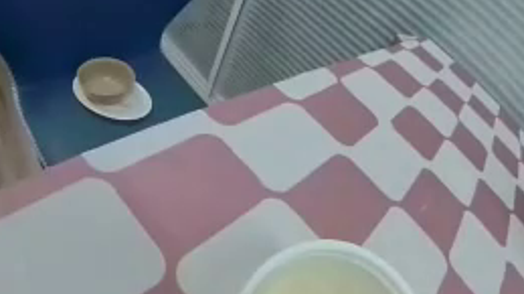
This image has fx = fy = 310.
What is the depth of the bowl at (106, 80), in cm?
70.5
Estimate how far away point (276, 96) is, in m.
0.291
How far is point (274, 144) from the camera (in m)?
0.252
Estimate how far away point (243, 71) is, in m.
1.201
